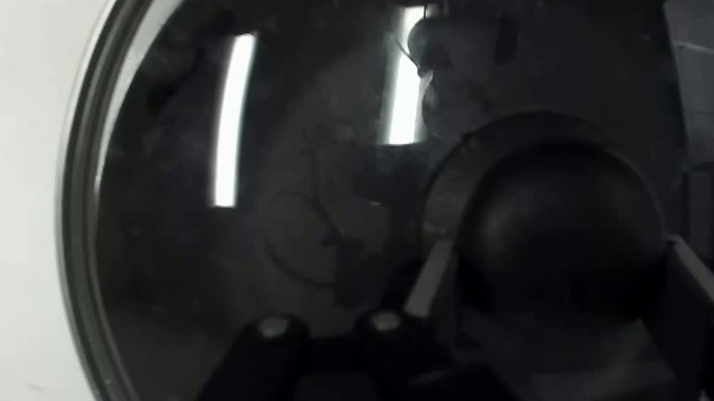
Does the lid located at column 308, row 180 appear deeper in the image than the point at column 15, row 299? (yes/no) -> no
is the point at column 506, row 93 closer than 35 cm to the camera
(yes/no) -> yes
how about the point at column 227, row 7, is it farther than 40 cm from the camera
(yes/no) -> no
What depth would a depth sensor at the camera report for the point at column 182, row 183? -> roughly 21.3 cm
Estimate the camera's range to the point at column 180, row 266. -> roughly 21.5 cm
